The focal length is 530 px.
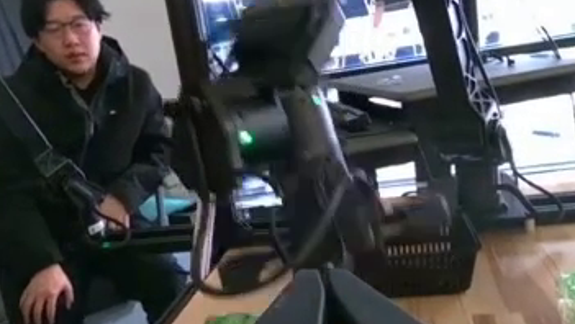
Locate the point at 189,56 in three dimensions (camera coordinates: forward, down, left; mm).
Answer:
(722, -141, 133)

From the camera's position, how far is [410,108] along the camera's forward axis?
42.80 inches

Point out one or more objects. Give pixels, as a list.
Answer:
- seated person [81,115]

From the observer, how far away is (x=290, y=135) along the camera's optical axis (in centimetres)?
38.9

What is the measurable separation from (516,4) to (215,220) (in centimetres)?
308.2

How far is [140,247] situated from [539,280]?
1.856 feet

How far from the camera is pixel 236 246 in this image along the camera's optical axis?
0.777m

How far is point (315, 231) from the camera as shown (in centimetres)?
37.9

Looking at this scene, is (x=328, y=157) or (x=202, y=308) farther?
(x=202, y=308)

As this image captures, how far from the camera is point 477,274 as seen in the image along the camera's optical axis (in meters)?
0.584

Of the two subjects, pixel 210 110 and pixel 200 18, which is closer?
pixel 210 110

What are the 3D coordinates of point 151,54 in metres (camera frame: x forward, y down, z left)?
(3.255, -0.648, 0.828)

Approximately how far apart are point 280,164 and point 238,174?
0.159ft

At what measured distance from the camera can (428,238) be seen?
0.620 m

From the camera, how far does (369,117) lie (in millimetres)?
1204

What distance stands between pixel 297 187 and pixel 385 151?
722 mm

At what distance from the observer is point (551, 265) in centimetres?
57.4
